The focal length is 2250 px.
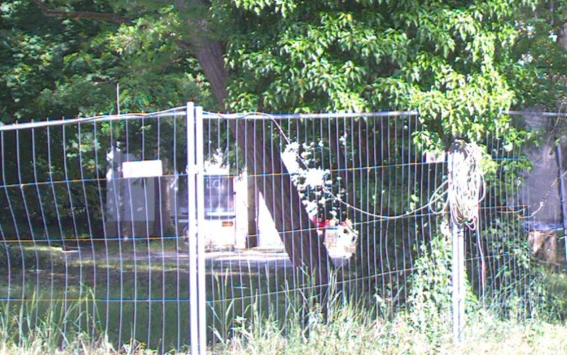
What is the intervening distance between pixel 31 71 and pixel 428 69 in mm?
17131

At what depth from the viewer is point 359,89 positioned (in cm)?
1520

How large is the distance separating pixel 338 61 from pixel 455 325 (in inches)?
106

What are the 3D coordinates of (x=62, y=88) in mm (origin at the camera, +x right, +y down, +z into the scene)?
(-3082, -1227, 31545)

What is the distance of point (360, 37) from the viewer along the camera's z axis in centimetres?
1520

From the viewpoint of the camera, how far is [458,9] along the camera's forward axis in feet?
50.2

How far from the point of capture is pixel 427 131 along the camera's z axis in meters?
15.5

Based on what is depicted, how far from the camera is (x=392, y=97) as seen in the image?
15.6m

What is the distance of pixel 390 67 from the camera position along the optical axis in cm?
1518

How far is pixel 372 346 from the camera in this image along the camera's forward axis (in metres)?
14.1

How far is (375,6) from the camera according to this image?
1499cm

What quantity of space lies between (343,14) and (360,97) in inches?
23.3

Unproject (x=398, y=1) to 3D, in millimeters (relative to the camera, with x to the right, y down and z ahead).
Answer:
(767, -1159, 15007)

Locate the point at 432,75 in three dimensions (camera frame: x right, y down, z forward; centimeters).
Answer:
(101, -69, 1522)

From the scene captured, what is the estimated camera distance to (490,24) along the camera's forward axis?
49.6 ft

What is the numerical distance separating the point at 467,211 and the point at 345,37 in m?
1.61

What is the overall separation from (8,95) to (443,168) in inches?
704
